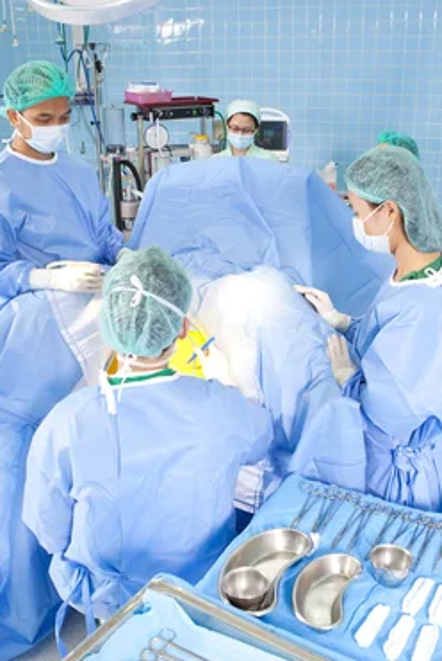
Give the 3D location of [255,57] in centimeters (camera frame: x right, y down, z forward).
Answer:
(25, -195, 532)

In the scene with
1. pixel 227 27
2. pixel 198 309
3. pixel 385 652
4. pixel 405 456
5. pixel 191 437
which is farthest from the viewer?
pixel 227 27

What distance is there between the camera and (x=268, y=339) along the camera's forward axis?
2.09 metres

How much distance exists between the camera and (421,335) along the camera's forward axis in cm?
176

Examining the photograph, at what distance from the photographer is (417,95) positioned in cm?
507

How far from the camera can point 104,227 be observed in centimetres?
274

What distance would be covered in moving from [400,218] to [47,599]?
4.90ft

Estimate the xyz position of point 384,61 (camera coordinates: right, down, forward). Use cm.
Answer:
(112, -184, 507)

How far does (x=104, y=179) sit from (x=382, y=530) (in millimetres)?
3289

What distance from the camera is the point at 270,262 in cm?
256

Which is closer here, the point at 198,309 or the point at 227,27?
the point at 198,309

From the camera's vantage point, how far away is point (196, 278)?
2438 mm

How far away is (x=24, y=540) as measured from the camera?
211 centimetres

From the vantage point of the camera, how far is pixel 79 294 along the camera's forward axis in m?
2.32

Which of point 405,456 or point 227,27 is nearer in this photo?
point 405,456

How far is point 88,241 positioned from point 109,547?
1275mm

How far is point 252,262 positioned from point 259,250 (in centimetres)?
6

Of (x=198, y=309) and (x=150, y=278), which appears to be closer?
(x=150, y=278)

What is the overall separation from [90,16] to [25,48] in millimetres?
5274

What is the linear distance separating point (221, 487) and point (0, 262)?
1.16 m

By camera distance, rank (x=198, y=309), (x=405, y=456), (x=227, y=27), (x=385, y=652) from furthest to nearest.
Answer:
1. (x=227, y=27)
2. (x=198, y=309)
3. (x=405, y=456)
4. (x=385, y=652)

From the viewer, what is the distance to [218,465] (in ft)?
5.24

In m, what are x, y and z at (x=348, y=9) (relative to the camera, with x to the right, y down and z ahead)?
(0.87, -2.18, 5.03)
